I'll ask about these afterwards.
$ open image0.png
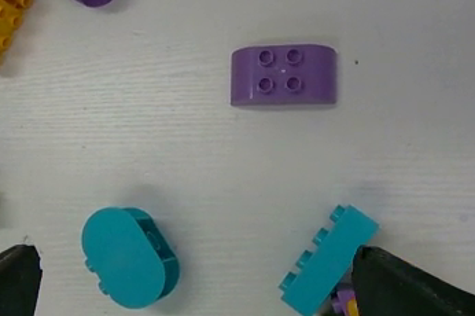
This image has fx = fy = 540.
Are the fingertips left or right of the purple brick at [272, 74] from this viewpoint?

Left.

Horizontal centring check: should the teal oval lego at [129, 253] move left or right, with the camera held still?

Right.

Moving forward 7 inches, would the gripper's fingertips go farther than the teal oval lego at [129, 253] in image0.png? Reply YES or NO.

YES.

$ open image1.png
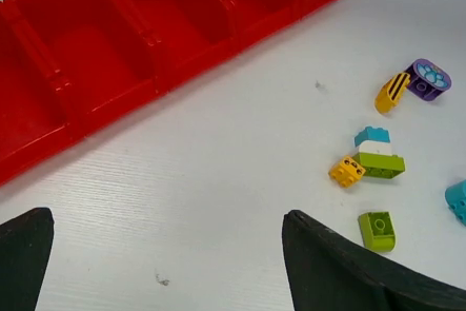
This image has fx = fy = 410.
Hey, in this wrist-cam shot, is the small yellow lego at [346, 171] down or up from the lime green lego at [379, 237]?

Up.

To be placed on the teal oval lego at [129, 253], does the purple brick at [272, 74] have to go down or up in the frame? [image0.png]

Down.

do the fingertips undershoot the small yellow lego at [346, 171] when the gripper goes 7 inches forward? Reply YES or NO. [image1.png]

YES.

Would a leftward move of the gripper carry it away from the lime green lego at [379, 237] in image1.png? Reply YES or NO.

YES.

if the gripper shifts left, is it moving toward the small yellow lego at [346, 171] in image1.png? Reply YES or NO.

NO.

